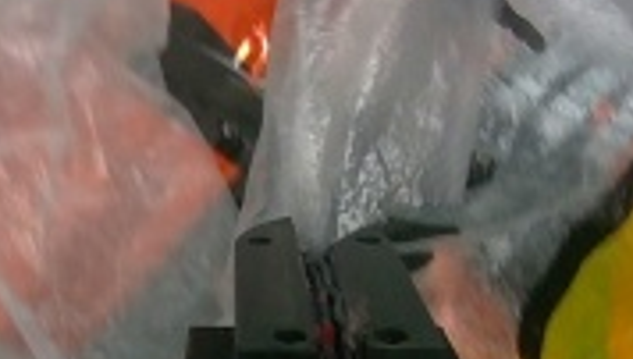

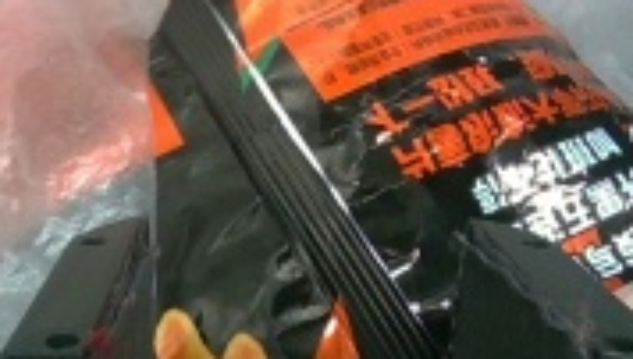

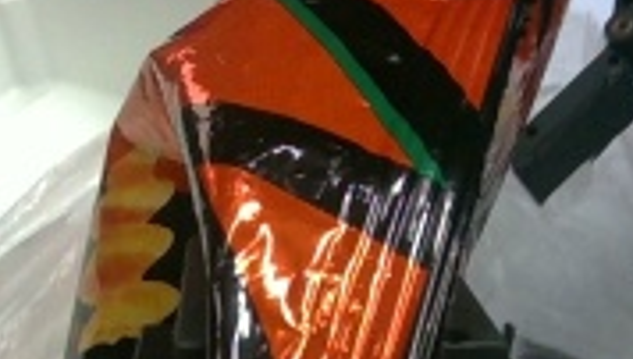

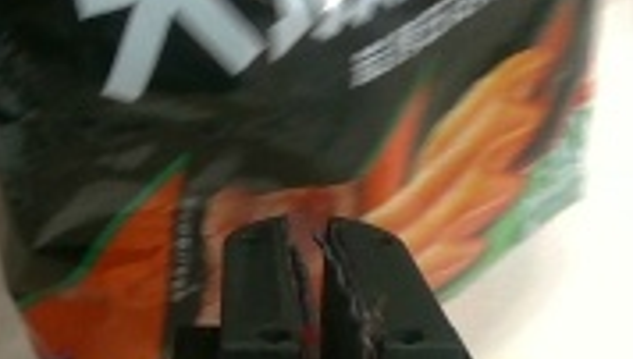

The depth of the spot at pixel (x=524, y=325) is nine inches.
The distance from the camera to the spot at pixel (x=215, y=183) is four inches.
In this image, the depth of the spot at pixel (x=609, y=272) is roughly nine inches.
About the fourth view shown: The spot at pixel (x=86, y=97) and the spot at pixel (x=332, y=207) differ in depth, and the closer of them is the spot at pixel (x=86, y=97).
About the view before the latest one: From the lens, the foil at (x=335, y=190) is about three inches away.
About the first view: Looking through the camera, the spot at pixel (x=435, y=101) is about five inches away.
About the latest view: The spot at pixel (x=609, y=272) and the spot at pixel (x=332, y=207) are six inches apart.
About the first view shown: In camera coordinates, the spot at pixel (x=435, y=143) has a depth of five inches.
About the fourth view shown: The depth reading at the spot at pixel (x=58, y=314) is five inches.
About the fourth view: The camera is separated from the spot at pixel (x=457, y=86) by five inches.
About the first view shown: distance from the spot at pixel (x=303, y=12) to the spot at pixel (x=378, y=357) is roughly three inches
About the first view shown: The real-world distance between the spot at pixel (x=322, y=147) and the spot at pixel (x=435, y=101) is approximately one inch.
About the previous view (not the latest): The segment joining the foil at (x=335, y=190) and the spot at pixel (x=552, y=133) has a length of six inches.
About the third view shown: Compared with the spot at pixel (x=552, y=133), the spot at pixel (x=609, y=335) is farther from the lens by three inches.
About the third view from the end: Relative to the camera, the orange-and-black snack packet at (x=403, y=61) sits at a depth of six inches.
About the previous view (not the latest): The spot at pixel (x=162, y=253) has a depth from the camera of four inches.
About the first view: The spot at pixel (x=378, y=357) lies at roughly three inches from the camera.
